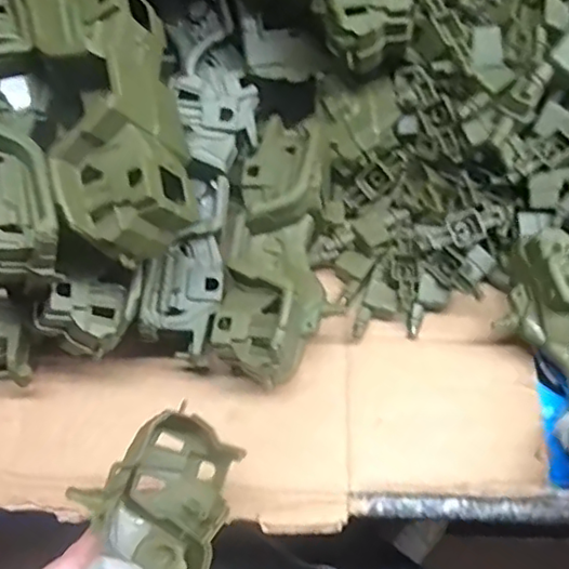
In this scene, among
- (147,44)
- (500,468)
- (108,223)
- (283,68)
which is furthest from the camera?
(283,68)

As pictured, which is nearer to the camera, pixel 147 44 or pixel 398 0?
pixel 147 44

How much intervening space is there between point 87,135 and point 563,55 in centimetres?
30.2

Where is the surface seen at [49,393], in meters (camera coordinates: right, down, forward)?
(-0.168, 0.078, 0.451)

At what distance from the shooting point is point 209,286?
426 mm

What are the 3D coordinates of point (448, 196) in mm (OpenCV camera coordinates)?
(121, -64, 515)

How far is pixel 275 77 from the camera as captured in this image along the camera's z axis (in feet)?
1.648

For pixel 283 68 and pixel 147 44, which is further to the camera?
pixel 283 68

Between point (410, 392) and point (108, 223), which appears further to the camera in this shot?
point (410, 392)

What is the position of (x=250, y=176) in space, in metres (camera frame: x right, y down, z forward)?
(-0.025, -0.073, 0.464)

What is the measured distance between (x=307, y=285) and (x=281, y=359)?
0.054 metres

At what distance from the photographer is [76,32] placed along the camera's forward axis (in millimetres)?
377

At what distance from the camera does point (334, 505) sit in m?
0.419

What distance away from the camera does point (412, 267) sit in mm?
491

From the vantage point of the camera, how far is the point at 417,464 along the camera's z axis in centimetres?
43.7

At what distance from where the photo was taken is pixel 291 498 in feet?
1.377

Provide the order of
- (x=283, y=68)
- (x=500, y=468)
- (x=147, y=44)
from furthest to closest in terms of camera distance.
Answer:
(x=283, y=68), (x=500, y=468), (x=147, y=44)

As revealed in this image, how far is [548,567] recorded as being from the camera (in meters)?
0.990

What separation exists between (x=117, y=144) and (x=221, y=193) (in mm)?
93

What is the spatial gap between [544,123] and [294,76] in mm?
178

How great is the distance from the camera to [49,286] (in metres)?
0.378

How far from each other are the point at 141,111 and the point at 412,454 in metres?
0.276

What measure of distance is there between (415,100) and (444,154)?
0.043 meters
